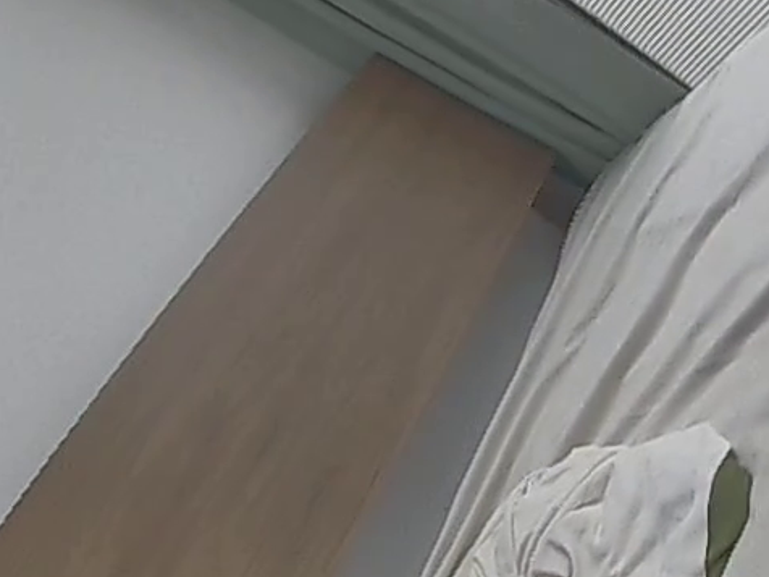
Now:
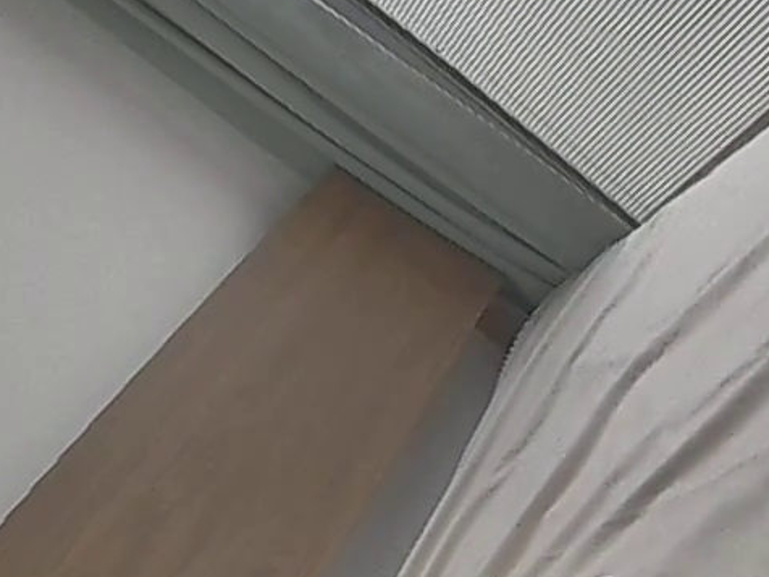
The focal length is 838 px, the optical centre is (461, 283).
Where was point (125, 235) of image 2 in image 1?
[167, 141]
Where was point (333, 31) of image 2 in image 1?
out of view
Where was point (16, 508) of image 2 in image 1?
[80, 422]
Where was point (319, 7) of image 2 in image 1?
out of view
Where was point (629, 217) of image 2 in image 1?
[683, 81]
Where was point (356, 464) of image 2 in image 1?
[423, 352]
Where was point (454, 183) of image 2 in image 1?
[501, 59]
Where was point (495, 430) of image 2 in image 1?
[563, 306]
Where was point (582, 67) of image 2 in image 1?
out of view
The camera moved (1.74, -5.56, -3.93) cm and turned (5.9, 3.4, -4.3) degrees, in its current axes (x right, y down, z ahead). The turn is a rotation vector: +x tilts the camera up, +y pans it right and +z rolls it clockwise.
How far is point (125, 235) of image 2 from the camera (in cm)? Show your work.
In image 1: (167, 141)
Lens distortion: too large to triangulate
Estimated depth ≈ 137.6 cm
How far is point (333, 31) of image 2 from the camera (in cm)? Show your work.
In image 1: out of view, so can't triangulate
Estimated depth ≈ 138.5 cm
